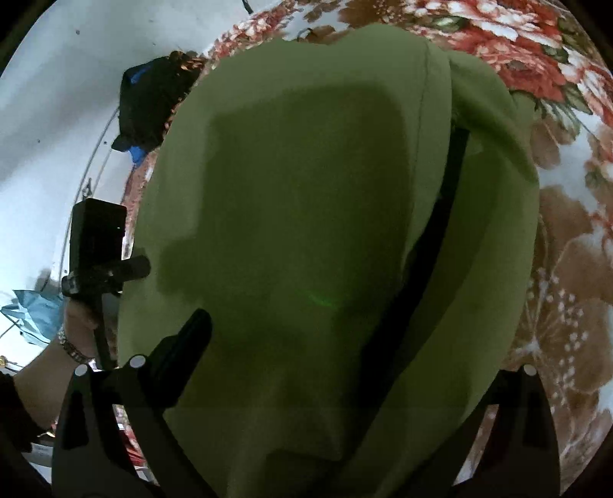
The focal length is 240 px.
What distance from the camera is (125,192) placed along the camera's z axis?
773mm

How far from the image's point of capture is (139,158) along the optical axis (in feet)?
2.289

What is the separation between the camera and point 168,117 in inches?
22.10

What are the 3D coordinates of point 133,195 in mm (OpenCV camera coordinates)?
(-612, -192, 666)

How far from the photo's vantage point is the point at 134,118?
57.3 cm

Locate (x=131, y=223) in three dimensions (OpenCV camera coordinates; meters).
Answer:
(-0.562, -0.081, 0.609)

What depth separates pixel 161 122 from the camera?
55.7 centimetres

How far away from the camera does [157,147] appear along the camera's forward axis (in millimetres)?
614

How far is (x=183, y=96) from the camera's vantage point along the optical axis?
56.3 cm

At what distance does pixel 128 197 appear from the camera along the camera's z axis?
71.8cm

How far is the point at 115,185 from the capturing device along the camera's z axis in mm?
807

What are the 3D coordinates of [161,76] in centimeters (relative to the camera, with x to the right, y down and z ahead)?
(-48.3, -57.7, 51.9)
